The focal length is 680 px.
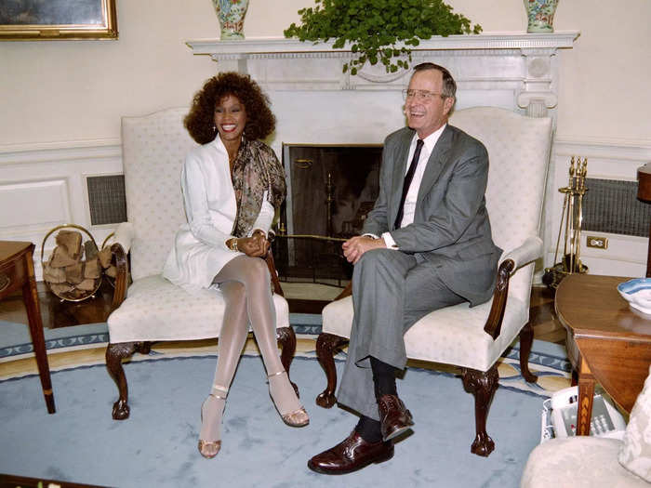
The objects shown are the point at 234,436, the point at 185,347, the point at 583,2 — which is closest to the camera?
the point at 234,436

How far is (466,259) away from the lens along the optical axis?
2.62 m

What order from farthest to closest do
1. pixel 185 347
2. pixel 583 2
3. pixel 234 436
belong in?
pixel 583 2 → pixel 185 347 → pixel 234 436

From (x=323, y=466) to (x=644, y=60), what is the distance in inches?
119

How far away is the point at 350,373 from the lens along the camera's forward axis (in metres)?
2.46

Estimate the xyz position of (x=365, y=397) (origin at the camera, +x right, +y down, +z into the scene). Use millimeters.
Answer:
(144, 544, 2430)

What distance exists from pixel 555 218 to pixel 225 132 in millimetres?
2316

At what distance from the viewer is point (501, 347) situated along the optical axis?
2.53 m

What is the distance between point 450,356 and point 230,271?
0.93 m

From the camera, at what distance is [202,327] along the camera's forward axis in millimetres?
2713

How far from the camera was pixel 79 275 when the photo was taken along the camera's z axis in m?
4.15

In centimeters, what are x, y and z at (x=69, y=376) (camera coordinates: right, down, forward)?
(-117, 61, 312)

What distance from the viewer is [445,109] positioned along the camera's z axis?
8.92 ft

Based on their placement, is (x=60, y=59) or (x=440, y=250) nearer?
(x=440, y=250)

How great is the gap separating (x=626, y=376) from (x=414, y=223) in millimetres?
1034

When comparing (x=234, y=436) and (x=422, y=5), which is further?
(x=422, y=5)

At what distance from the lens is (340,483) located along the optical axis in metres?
2.31

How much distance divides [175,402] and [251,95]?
4.48ft

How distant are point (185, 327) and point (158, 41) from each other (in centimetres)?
260

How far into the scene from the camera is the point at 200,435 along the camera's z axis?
2521 millimetres

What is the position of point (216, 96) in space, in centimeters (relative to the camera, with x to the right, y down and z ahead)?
(-47, -64, 295)

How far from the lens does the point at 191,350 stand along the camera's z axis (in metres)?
3.36

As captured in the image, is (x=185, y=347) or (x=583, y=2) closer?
(x=185, y=347)
